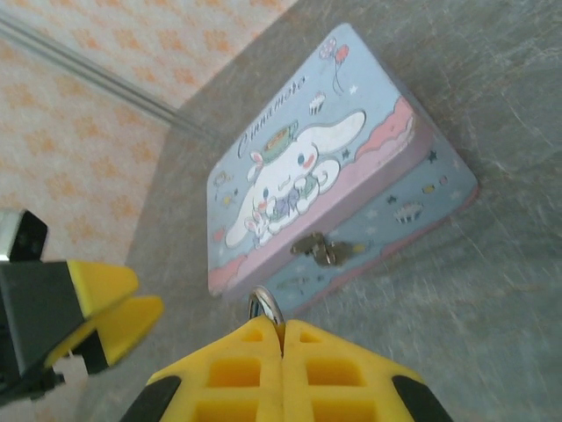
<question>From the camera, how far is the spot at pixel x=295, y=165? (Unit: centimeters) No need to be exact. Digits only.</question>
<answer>21</answer>
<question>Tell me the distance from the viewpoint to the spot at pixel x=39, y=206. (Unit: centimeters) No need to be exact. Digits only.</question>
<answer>66</answer>
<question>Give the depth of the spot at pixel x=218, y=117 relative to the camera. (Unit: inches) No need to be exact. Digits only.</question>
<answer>23</answer>
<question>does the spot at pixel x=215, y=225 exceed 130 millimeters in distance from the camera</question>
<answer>Yes.</answer>
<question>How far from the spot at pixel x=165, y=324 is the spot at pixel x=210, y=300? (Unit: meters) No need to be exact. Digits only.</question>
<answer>0.11</answer>
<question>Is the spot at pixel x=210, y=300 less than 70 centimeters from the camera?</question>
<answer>Yes.</answer>
